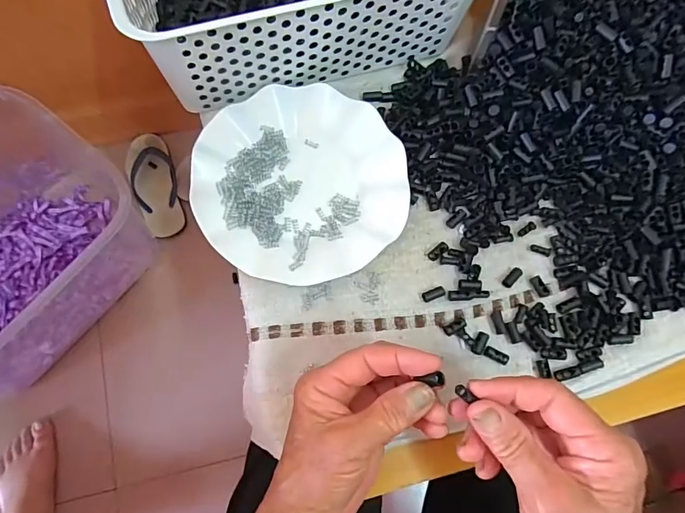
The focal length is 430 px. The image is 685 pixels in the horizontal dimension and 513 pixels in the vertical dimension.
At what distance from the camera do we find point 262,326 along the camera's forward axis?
35.7cm

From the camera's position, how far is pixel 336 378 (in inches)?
10.87

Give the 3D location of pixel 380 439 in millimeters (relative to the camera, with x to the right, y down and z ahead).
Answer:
(22, 107, 255)

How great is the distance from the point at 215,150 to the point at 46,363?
2.057 ft

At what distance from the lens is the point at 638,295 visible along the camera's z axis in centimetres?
38.4

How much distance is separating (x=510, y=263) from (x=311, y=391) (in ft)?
0.714

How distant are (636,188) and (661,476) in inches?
28.85

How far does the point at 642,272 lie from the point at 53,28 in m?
0.888

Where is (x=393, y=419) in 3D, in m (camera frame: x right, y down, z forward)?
(0.029, 0.097, 0.259)

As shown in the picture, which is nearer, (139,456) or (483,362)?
(483,362)

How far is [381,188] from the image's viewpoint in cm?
38.9

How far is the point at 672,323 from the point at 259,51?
41.4 centimetres

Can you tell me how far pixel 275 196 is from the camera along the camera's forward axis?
15.11 inches

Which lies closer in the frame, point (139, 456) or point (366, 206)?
point (366, 206)

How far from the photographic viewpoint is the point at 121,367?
80.2cm

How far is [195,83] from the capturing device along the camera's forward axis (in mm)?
362

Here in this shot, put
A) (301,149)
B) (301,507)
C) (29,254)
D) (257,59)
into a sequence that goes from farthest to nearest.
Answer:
(29,254) → (301,149) → (257,59) → (301,507)

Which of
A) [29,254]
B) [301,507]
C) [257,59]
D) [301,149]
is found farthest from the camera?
[29,254]

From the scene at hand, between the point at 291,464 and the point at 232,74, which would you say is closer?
the point at 291,464

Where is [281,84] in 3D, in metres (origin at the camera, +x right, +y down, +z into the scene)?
(-0.057, -0.159, 0.397)

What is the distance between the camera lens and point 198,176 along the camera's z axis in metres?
0.369

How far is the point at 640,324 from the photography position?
0.383 metres

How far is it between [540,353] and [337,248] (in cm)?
18.7
